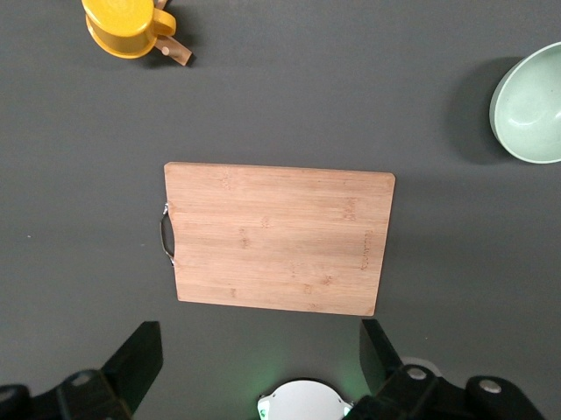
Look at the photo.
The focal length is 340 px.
L/R of the yellow cup w.r.t. gripper	left
the yellow cup up/down offset (gripper frame)	0.238 m up
fingertip plane to the yellow cup	0.203 m
Euclidean distance to the wooden cutting board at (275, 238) from fingertips	0.357 m
